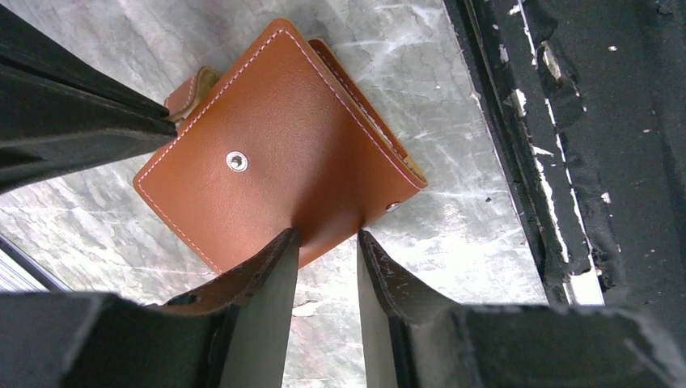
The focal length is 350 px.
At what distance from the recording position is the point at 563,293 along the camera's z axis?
0.15m

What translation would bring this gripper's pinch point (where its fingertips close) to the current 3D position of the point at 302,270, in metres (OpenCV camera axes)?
(-0.014, 0.020, 0.026)

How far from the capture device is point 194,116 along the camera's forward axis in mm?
129

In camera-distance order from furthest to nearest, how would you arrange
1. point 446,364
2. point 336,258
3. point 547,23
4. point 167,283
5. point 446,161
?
point 167,283, point 336,258, point 446,161, point 547,23, point 446,364

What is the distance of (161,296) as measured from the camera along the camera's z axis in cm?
20.5

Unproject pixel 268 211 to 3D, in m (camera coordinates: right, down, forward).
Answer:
(-0.030, 0.006, 0.145)

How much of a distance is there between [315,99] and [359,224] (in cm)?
5.3

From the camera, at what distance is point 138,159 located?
6.66 inches

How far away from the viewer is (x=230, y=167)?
138 mm

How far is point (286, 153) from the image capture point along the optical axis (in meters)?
0.13

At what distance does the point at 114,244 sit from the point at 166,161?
9.1 cm

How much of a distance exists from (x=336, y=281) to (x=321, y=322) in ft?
0.10

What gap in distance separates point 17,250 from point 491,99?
0.28m

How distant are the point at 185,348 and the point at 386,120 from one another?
0.11 metres

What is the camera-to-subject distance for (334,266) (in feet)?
0.56

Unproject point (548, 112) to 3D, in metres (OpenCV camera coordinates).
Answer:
(0.074, -0.030, 0.124)

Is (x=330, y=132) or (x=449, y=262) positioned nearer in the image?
(x=330, y=132)

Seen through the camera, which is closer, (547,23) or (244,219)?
(547,23)

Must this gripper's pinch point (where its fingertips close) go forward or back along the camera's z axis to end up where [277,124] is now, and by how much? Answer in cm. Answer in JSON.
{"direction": "back", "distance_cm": 2.3}

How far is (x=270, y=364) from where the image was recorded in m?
0.09

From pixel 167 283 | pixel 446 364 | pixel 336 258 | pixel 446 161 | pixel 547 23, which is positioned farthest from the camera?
pixel 167 283

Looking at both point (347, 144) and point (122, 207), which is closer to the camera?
point (347, 144)

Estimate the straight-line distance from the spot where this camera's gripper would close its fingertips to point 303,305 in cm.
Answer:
5.6

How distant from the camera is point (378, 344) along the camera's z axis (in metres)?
0.06

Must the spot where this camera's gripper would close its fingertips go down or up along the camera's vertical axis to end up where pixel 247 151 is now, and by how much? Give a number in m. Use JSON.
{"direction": "up", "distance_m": 0.034}

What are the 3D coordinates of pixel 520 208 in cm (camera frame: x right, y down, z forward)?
(7.3, 0.5, 14.1)

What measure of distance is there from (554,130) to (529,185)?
2.3 centimetres
